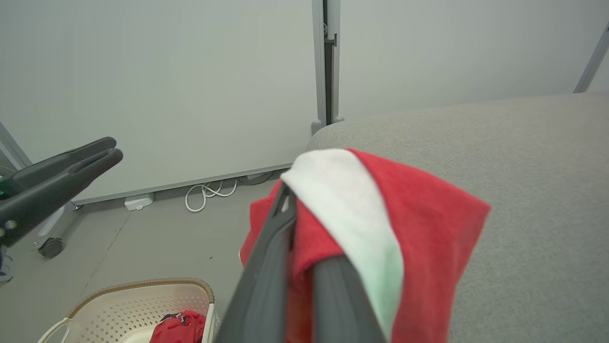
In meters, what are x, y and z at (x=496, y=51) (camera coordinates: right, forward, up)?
(0.662, 0.753, 0.406)

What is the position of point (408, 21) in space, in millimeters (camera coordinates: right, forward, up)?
(313, 663, 438)

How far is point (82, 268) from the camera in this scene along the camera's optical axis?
2.215ft

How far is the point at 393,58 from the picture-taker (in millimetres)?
724

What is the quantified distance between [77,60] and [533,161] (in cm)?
100.8

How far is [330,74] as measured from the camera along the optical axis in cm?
73.1

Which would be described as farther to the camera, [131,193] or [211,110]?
[131,193]

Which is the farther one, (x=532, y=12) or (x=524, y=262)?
(x=532, y=12)

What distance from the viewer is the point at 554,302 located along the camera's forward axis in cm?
18.6

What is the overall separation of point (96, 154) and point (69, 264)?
32.23 inches

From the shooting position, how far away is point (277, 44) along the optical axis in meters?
0.65

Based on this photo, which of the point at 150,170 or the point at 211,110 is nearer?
the point at 211,110

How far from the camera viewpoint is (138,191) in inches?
33.26

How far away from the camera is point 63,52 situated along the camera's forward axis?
56.6cm

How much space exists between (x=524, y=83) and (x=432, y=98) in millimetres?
391

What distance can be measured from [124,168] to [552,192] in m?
1.06

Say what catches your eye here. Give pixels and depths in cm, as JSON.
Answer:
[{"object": "small wheel", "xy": [50, 247], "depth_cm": 70.4}, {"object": "cream basket", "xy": [128, 305], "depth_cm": 47.4}]

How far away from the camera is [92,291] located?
608 millimetres
